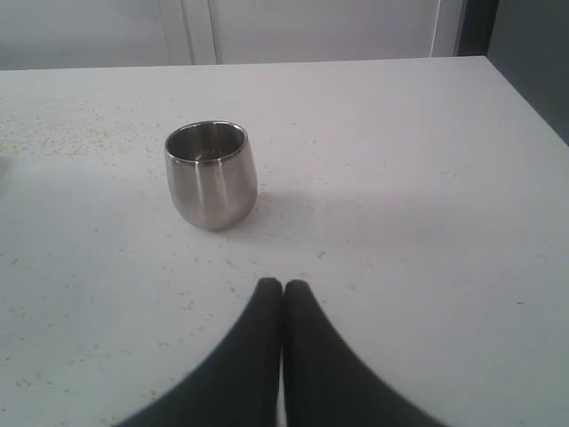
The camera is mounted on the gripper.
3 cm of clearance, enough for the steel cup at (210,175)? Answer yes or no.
No
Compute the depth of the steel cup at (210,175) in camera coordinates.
Around 13.9 in
